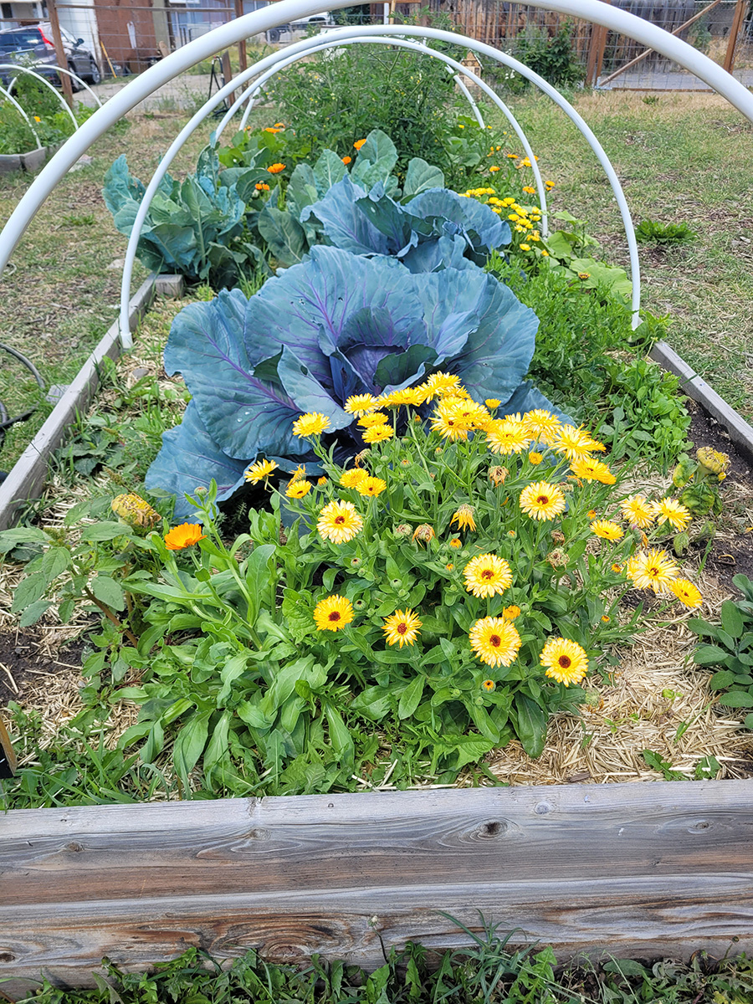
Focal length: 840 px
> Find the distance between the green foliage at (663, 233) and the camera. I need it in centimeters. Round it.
294 cm
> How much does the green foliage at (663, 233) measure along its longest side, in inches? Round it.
8 in
